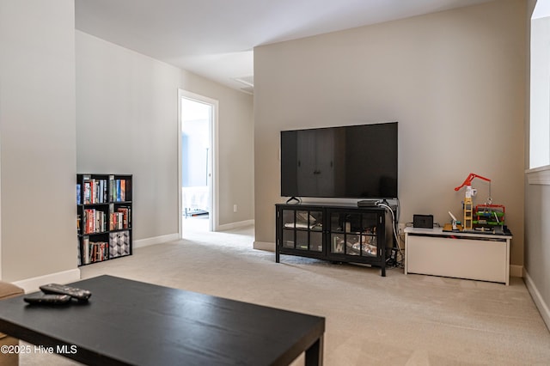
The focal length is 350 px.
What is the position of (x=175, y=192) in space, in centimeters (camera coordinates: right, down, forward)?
(-148, 13, 527)

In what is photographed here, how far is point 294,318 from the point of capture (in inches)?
49.1

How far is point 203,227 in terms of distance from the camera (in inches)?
259

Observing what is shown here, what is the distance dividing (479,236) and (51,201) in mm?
3575

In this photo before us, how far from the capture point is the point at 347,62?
3918 millimetres

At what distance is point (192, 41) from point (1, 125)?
7.71 feet

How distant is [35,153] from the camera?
110 inches

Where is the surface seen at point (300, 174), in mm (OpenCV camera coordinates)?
(277, -89, 3877)

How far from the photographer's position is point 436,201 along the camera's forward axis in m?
3.48

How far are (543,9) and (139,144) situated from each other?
14.5 ft

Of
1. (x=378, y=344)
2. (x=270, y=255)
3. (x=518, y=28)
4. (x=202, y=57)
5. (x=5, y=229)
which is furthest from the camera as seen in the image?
(x=202, y=57)

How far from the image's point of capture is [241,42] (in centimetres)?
433

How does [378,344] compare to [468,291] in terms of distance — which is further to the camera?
[468,291]

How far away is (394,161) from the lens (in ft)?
11.1

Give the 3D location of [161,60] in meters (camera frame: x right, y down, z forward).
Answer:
(-1.59, -1.72, 4.97)

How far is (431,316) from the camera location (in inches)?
88.5

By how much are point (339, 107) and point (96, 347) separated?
136 inches

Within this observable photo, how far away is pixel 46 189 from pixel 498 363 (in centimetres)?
326

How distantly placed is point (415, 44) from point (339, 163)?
142 cm

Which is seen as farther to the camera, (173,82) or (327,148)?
(173,82)

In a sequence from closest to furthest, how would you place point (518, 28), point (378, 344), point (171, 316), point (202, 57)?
point (171, 316) < point (378, 344) < point (518, 28) < point (202, 57)

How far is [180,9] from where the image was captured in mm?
3473

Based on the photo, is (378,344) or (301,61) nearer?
(378,344)
